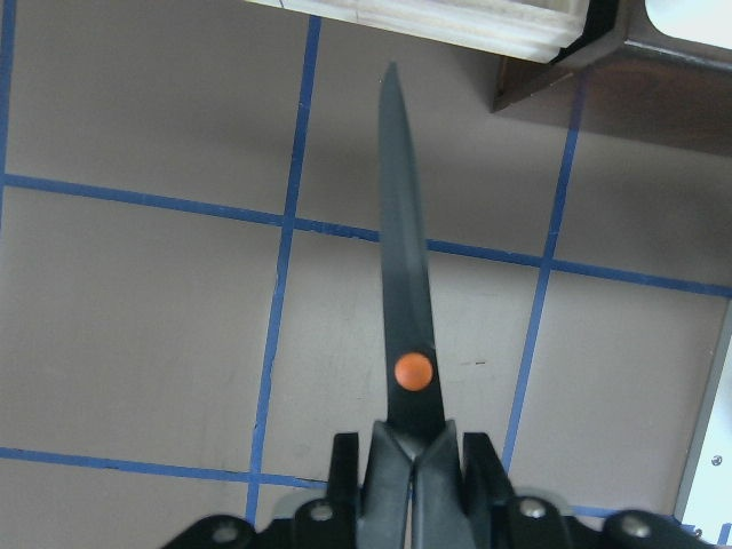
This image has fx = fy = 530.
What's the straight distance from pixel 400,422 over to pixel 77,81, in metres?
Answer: Around 0.425 m.
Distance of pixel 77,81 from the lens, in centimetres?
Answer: Around 42.9 cm.
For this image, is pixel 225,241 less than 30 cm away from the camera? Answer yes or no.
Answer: No.
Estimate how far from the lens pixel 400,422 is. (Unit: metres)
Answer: Around 0.146 m.
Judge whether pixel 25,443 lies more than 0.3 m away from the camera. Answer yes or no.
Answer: Yes.
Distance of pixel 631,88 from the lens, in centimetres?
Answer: Around 32.3 cm.
